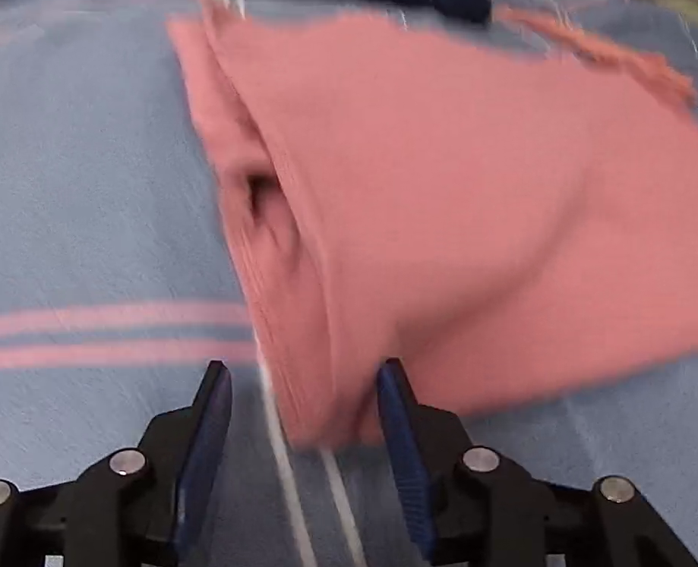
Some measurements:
Along the optical axis, the spot at pixel [654, 279] is offset behind the spot at pixel [106, 499] by 5.3 inches.
Of the two, the spot at pixel [128, 11] and the spot at pixel [486, 502], the farther is the spot at pixel [128, 11].
The estimated depth of the spot at pixel [618, 395] from the camera is 6.3 inches.
The camera is separated from the spot at pixel [591, 37] by 17.2 inches.
The estimated depth of the spot at pixel [521, 472] from the camera is 3.0 inches.
